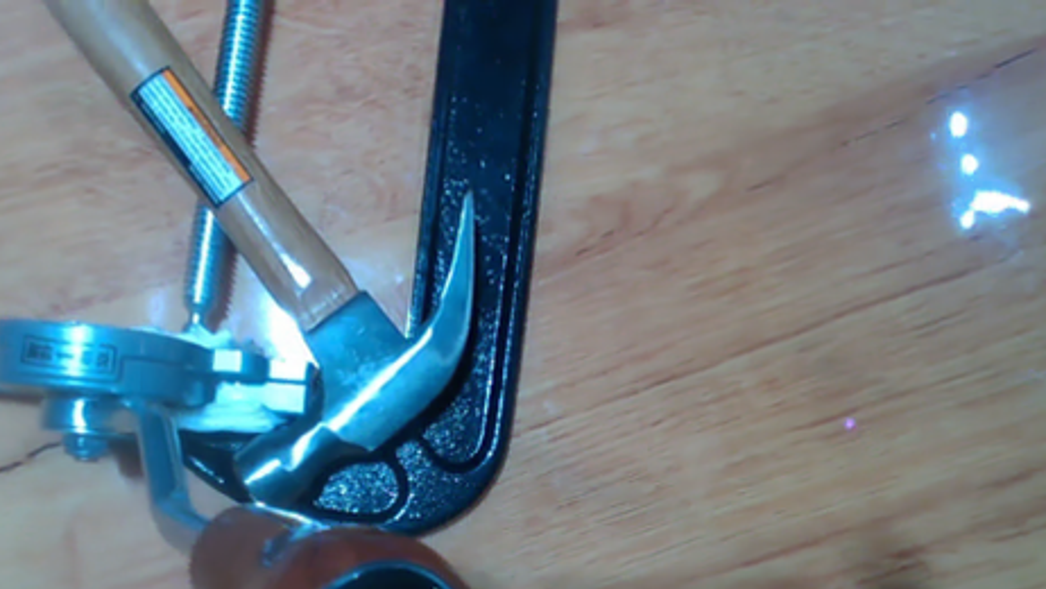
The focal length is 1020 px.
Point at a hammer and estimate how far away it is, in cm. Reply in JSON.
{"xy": [386, 370], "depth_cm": 37.6}
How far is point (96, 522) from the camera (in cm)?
42.2
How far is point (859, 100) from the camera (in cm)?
41.9
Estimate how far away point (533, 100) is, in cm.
40.9
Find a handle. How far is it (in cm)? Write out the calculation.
Pixel: (279, 236)
Edges: (176, 167), (232, 123)
Size in the image = √((232 - 176)² + (167 - 123)²) = 71 px
Physical size ≈ 2.6 cm
Distance from the camera = focal length × physical size / size in the image = 1020 × 2.6 / 71 = 37.4 cm
